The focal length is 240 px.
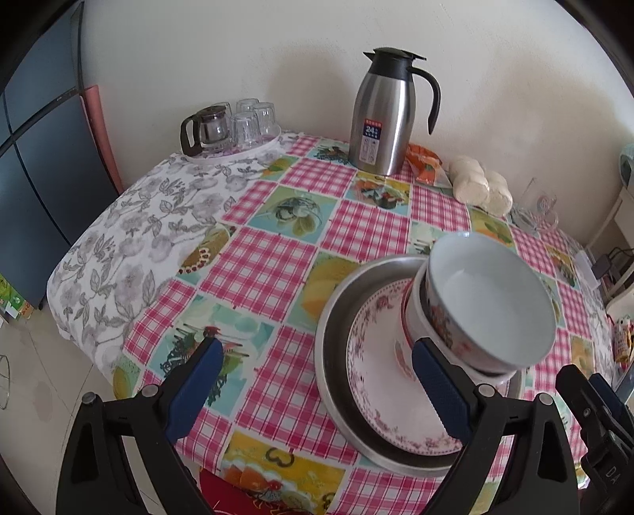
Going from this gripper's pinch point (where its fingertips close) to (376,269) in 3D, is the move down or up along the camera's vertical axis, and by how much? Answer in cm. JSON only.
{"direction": "up", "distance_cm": 3.8}

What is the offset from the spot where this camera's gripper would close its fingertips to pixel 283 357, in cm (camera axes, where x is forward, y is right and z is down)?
(11.5, -3.4, 5.6)

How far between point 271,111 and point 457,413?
0.660m

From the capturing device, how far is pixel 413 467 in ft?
0.420

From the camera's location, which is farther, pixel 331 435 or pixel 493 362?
pixel 331 435

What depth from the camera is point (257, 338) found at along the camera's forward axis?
0.257m

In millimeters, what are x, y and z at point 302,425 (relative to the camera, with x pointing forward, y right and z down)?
(200, -13, 146)

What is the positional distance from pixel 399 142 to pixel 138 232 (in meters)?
0.529

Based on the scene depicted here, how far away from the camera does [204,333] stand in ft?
0.828

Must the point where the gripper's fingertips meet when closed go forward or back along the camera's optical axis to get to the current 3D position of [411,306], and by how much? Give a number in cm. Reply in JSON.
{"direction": "forward", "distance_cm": 2.1}

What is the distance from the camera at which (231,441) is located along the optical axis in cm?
18.4

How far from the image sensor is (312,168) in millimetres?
467

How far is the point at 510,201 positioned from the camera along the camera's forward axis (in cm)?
37.3

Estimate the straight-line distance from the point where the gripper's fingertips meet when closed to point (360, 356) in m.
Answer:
0.098

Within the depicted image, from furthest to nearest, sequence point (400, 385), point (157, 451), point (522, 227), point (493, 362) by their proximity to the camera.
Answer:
point (522, 227) → point (400, 385) → point (493, 362) → point (157, 451)

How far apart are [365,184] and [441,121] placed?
0.294 metres

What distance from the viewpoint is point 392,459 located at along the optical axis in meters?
0.134

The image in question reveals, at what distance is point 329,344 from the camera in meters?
0.198

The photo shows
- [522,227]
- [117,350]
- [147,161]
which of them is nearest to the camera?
[117,350]

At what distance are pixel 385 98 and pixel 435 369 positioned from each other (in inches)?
17.88

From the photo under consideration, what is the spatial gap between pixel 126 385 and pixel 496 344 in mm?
366

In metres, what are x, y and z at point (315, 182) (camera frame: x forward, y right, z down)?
(0.433, -0.002, -0.168)

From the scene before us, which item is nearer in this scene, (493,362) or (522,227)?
(493,362)

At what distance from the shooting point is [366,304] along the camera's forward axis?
223 millimetres

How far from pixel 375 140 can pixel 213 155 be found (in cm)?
36.7

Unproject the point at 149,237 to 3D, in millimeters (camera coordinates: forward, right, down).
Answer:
(343, -285, -61)

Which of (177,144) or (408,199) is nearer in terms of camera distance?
(408,199)
